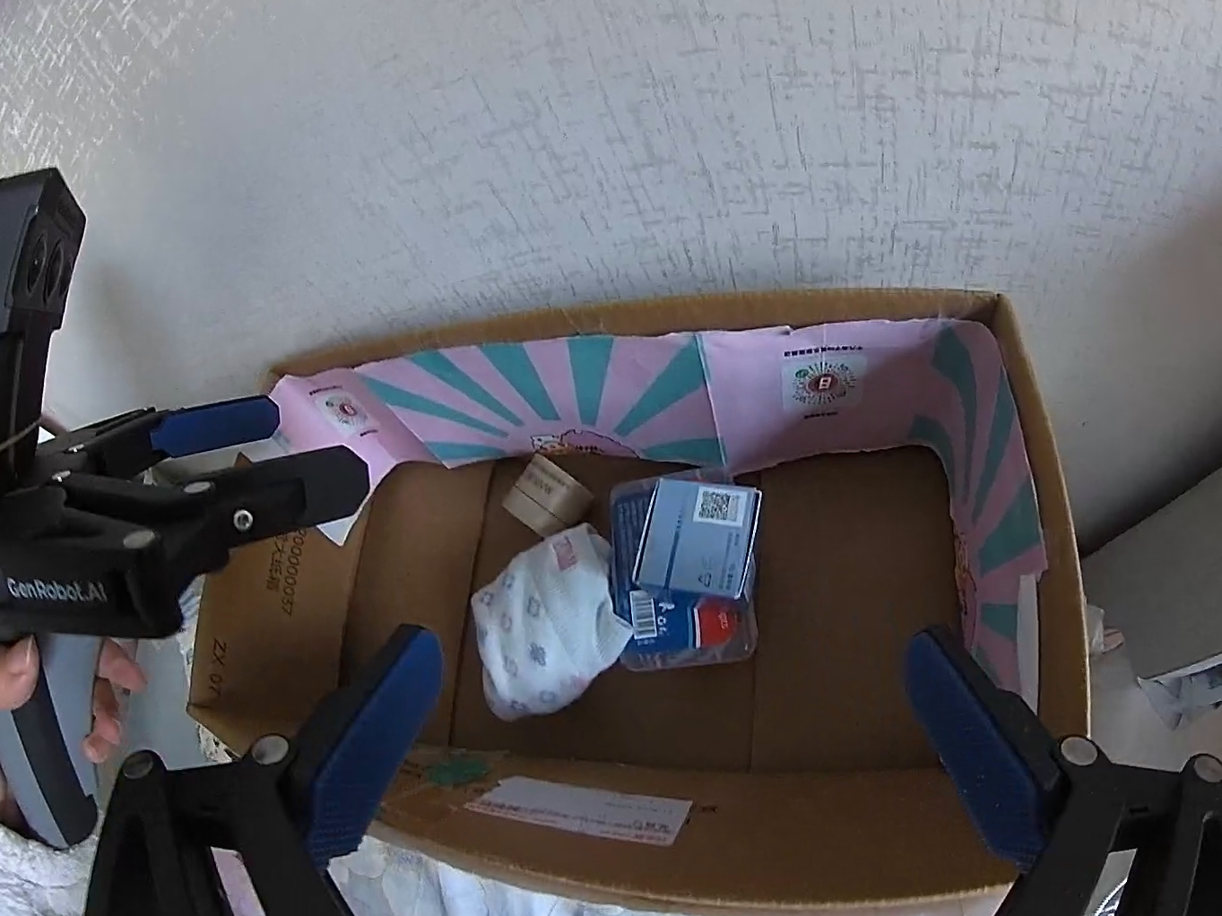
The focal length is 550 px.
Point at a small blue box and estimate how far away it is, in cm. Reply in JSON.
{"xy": [697, 537], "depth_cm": 18.4}
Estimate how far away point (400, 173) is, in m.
0.13
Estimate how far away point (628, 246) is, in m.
0.16
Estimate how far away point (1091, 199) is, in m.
0.11
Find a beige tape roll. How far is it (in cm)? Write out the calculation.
Pixel: (550, 496)
Endpoints: (529, 528), (569, 475)
Apparent size = sqrt((569 - 529)**2 + (528 - 475)**2) = 66 px
True size ~ 2.9 cm
Distance from the camera = focal length * true size / apparent size = 550 * 2.9 / 66 = 24.2 cm
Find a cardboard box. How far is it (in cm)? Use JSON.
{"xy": [1043, 438], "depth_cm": 12.3}
